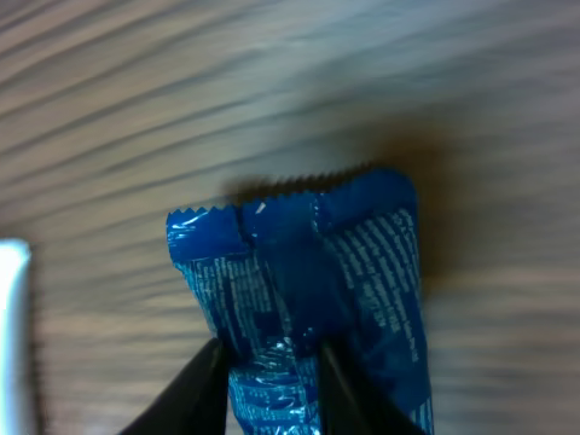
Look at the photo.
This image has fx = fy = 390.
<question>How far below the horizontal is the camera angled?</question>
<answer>About 74 degrees</answer>
